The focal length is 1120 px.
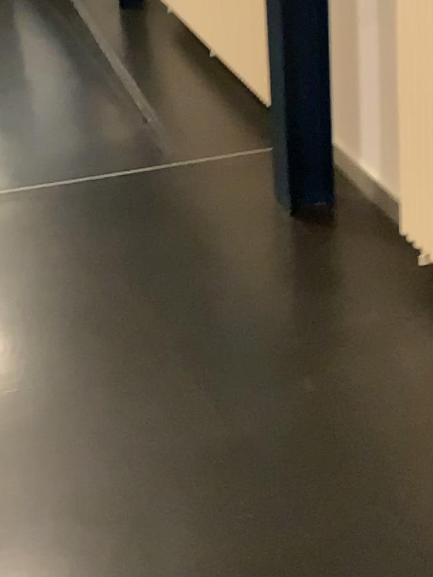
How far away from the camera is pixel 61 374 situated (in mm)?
2756

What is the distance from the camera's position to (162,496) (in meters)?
2.32

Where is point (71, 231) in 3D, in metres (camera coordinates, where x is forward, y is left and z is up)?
(3.50, 0.45, 0.18)

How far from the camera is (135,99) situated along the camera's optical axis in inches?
179

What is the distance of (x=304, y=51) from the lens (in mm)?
3372

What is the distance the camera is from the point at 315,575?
6.82 ft

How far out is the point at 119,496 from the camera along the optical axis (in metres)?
2.33

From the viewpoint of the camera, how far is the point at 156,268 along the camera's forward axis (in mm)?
3235

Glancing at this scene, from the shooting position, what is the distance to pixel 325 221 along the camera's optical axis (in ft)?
11.3

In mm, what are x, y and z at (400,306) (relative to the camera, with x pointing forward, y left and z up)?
(2925, -470, -42)

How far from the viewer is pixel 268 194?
144 inches
